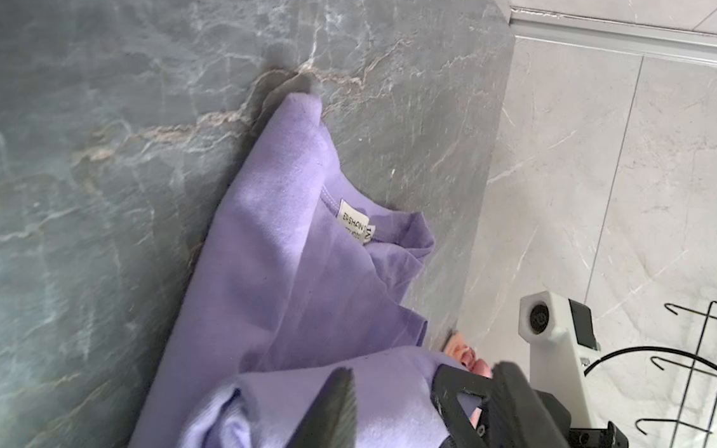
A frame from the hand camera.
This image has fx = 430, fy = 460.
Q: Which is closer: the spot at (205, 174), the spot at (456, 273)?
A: Should be the spot at (205, 174).
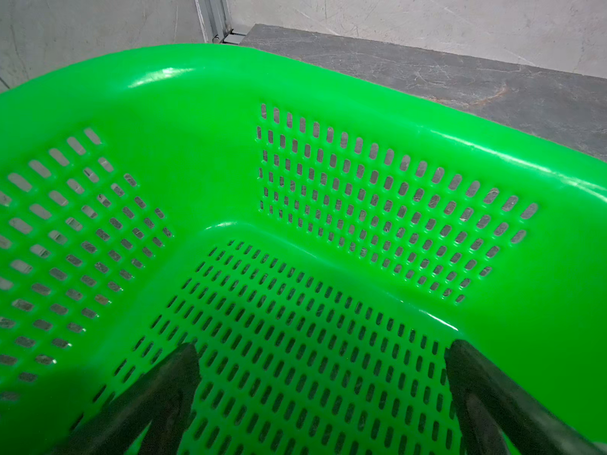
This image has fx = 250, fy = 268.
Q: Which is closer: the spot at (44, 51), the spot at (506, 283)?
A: Should be the spot at (506, 283).
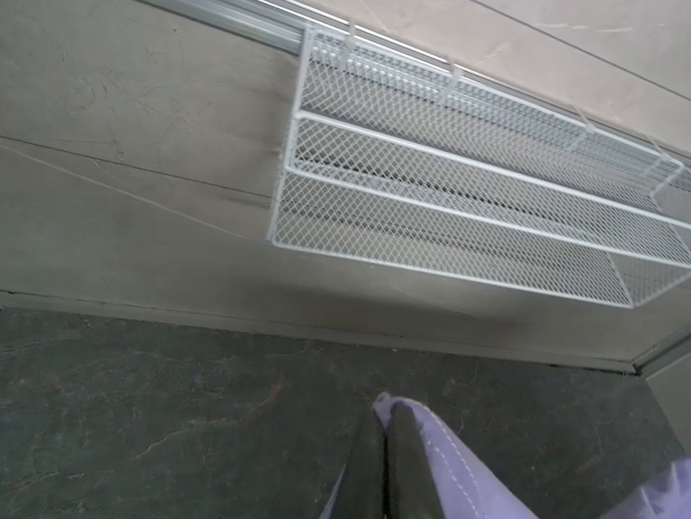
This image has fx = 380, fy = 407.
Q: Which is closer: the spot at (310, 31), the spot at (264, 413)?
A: Should be the spot at (310, 31).
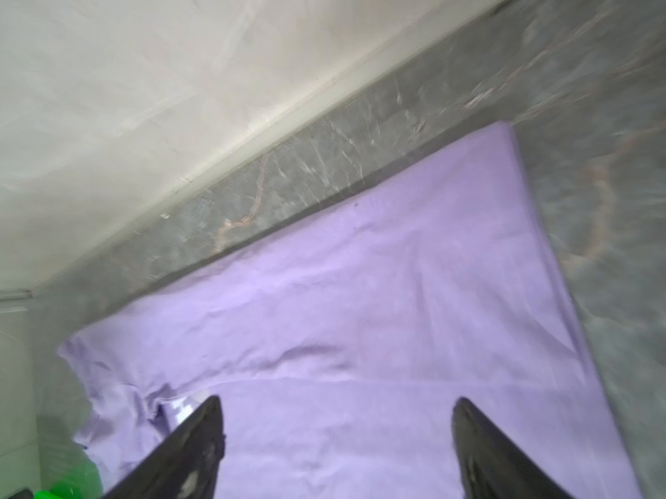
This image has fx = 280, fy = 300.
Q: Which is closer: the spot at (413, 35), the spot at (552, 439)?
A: Should be the spot at (552, 439).
